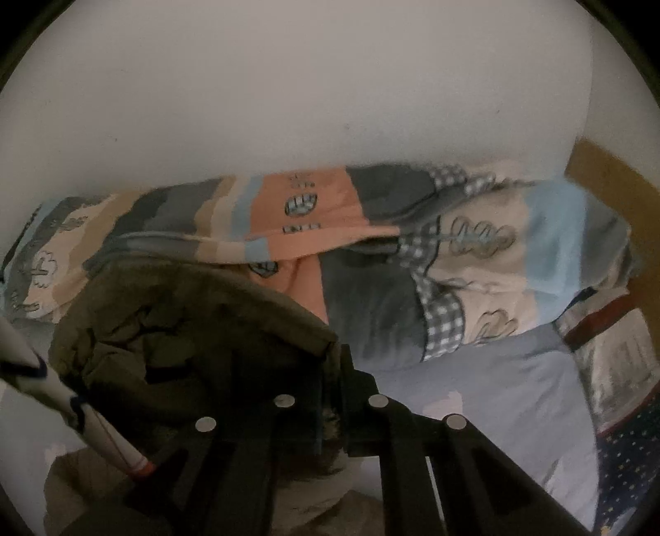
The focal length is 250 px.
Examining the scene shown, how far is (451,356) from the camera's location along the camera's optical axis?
12.82 inches

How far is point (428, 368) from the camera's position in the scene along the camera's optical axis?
1.039ft

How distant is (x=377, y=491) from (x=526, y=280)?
333 mm

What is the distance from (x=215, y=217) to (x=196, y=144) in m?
0.445

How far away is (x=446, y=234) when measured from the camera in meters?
0.339

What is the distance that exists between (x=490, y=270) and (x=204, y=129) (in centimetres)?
75.4

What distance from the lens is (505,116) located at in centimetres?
49.2

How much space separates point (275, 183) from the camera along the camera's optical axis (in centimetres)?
41.6

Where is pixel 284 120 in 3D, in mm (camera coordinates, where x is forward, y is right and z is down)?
(564, -111, -434)

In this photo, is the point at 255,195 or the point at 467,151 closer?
the point at 255,195

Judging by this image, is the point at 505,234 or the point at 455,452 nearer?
the point at 455,452

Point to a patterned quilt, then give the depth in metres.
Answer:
(371,231), 0.345 metres

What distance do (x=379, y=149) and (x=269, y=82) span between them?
35.3 centimetres

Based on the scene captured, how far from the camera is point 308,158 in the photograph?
0.642 metres

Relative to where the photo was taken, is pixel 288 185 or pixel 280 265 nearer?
pixel 280 265

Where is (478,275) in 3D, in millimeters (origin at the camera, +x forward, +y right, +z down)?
(294, 203, -11)

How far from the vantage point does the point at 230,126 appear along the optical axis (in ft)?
1.848

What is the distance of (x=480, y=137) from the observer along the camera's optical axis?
0.559m
